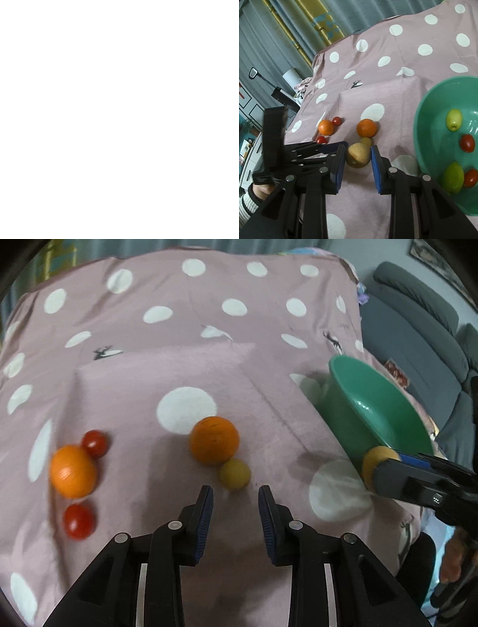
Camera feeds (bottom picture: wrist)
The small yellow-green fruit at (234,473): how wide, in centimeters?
Approx. 2.7 centimeters.
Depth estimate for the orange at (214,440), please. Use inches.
Approx. 5.7 inches.
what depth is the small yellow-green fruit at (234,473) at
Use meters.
Approx. 0.148 meters.
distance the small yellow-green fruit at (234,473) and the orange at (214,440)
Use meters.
Approx. 0.032 meters.
